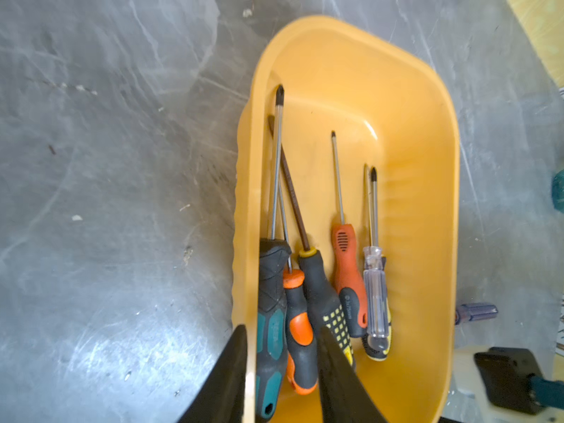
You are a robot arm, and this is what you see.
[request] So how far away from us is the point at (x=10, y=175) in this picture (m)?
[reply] 0.113 metres
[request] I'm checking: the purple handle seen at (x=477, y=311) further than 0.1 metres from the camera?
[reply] yep
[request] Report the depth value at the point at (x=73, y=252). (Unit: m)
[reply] 0.126 metres
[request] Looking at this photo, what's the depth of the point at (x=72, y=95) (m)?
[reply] 0.123 metres
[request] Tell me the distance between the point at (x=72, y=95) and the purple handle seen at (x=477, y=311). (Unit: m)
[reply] 0.428 metres
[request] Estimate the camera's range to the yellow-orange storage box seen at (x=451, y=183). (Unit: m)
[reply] 0.184 metres
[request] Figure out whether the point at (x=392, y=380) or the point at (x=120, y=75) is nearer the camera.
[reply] the point at (x=120, y=75)
